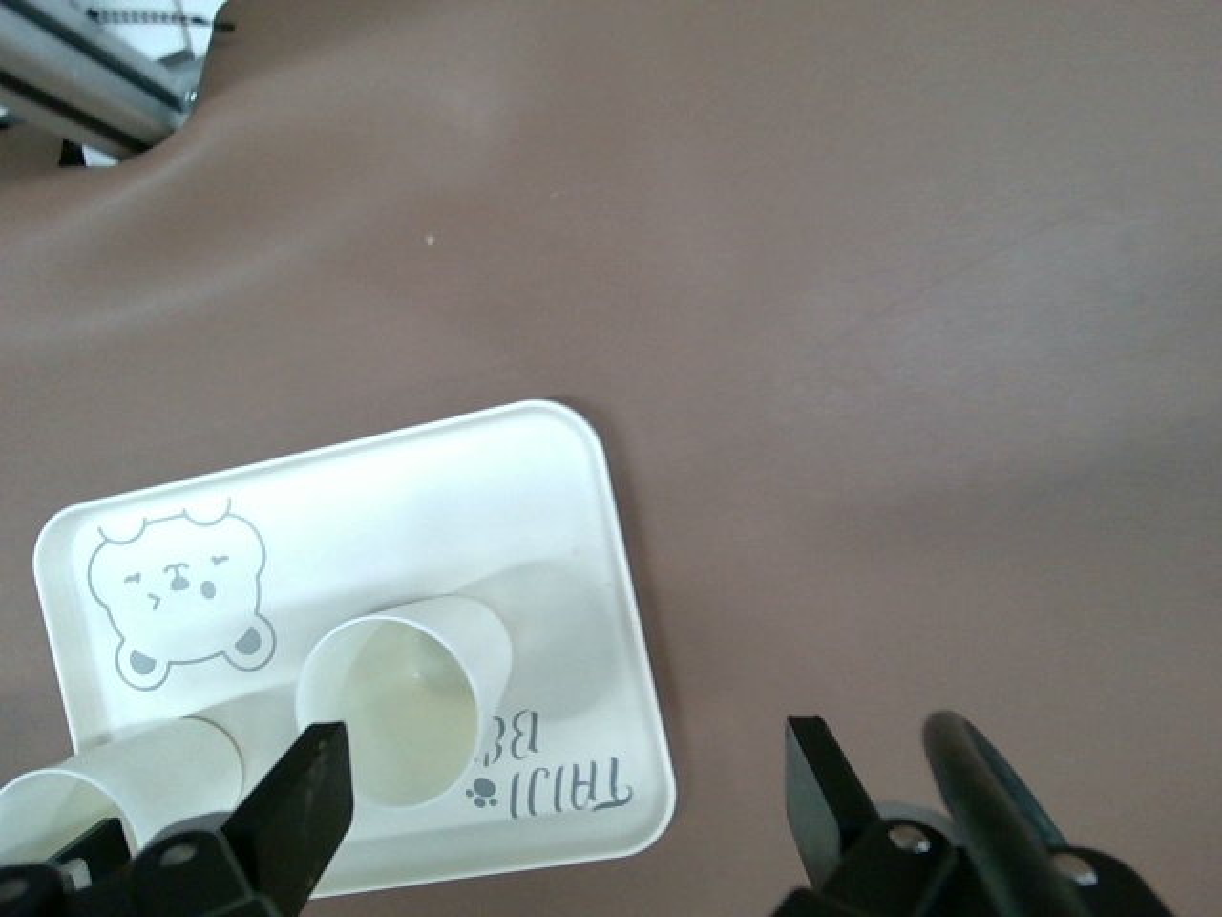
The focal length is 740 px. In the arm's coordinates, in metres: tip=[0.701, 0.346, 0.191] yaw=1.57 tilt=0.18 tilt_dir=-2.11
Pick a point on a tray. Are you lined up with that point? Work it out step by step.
Tray: pixel (573, 495)
Where the gripper would land: (652, 575)
Gap right in the image ≈ -0.037 m
Gap up in the image ≈ 0.039 m
Image right, in the arm's axes = (cos(yaw), sin(yaw)) = (cos(1.57), sin(1.57)) = (0.001, 1.000)
Image up, in the arm's axes = (-sin(yaw), cos(yaw)) = (-1.000, 0.001)
Move = gap right × image right + gap up × image up = -0.037 × (0.001, 1.000) + 0.039 × (-1.000, 0.001) = (-0.039, -0.037) m
Goal = tip + move = (0.701, 0.346) + (-0.039, -0.037) = (0.662, 0.309) m
Distance to move = √((-0.039)² + (-0.037)²) = 0.054 m
Lined up (within 0.02 m)? 0.054 ≥ 0.02, so no
